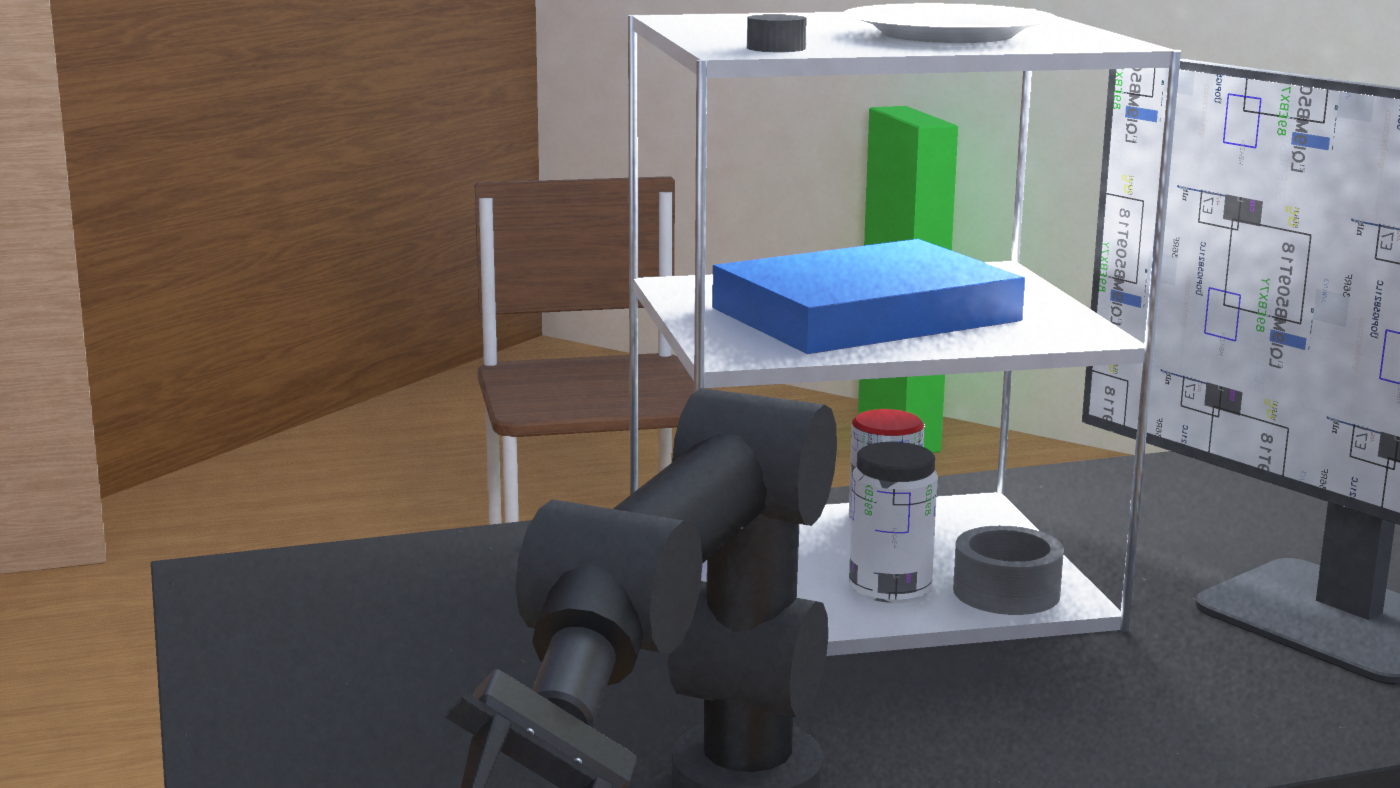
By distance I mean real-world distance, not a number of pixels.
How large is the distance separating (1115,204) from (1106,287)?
85mm

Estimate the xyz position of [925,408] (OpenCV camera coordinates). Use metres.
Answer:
(0.581, 0.037, 4.645)

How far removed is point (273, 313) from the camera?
4709 mm

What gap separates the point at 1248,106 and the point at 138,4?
3167 millimetres

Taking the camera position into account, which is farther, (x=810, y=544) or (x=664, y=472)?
(x=810, y=544)

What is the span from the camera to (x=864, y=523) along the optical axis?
5.475 feet

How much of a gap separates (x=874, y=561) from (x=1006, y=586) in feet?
0.402

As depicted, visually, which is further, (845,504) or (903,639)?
(845,504)

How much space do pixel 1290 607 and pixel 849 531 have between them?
43.5 cm

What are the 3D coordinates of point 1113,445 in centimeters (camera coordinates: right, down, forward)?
(108.2, 13.5, 471.8)

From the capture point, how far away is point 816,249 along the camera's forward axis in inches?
199.42

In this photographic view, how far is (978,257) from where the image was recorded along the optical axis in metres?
4.794

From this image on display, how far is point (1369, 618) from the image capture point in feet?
5.472

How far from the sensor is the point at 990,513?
190.1cm

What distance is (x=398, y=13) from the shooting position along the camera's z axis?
490.2 cm

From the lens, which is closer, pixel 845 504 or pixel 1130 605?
pixel 1130 605

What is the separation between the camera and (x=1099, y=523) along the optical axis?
191.4 centimetres
